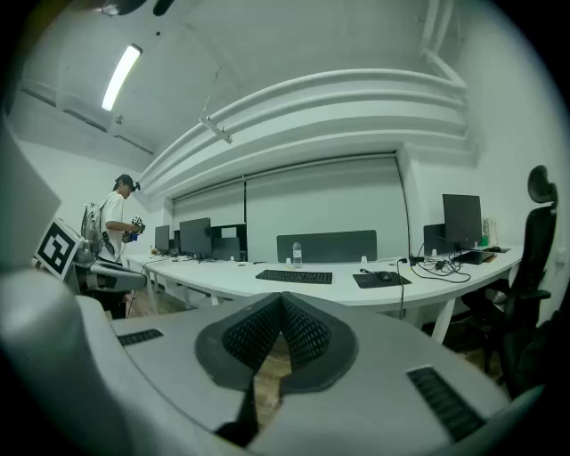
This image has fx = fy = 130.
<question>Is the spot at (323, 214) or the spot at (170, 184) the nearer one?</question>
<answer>spot at (323, 214)</answer>
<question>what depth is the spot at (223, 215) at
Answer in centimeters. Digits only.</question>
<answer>175</answer>
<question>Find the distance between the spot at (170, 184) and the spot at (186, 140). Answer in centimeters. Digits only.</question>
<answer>137</answer>
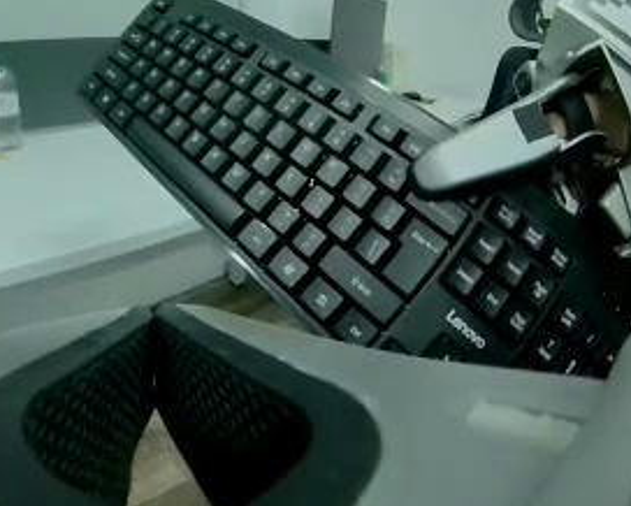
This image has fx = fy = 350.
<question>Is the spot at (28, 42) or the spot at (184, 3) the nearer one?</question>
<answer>spot at (184, 3)</answer>
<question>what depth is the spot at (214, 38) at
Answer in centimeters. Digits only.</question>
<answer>23</answer>
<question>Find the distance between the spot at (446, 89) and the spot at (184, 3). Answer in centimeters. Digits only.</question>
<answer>200</answer>
